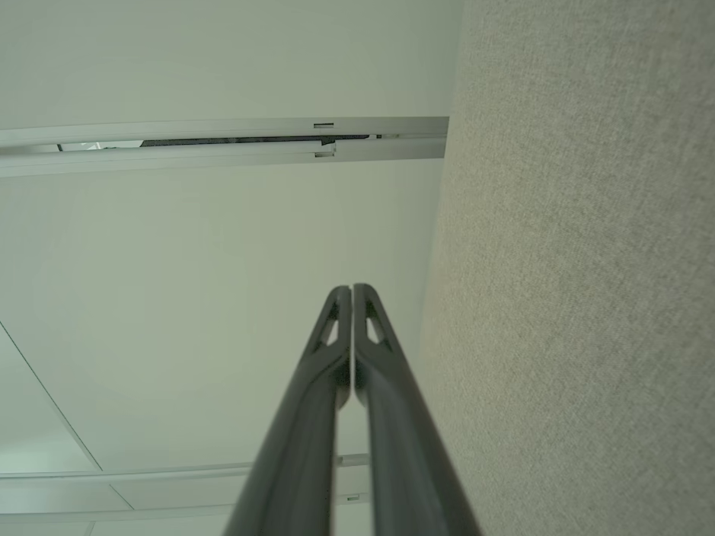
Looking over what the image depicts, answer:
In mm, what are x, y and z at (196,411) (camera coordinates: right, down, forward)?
(-443, 397, 1011)

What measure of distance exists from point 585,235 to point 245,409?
3.363ft

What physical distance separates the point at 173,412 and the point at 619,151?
1127mm

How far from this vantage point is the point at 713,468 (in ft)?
0.435

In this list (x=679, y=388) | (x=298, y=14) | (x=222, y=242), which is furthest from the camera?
(x=222, y=242)

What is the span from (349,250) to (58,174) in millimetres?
562

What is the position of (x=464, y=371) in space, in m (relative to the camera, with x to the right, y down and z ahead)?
(0.098, 0.094, 0.349)

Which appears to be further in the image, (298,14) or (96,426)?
(96,426)

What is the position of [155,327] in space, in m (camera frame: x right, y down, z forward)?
(-0.467, 0.137, 0.844)

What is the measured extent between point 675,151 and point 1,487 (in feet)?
5.548

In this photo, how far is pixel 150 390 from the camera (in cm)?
94.7

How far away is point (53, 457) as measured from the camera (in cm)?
101.9

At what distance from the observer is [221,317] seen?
85.5 centimetres

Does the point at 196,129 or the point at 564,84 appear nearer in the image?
the point at 564,84

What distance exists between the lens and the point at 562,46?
20.6 centimetres

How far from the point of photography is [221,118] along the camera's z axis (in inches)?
25.05

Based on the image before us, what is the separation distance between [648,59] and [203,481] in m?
1.390

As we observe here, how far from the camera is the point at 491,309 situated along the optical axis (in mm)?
294

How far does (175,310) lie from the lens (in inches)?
32.67

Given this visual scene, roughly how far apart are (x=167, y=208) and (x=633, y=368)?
74.1cm

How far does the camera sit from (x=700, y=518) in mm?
137

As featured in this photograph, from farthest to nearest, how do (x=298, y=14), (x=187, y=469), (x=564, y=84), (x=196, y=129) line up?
(x=187, y=469), (x=196, y=129), (x=298, y=14), (x=564, y=84)

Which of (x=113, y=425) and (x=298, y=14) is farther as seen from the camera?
(x=113, y=425)
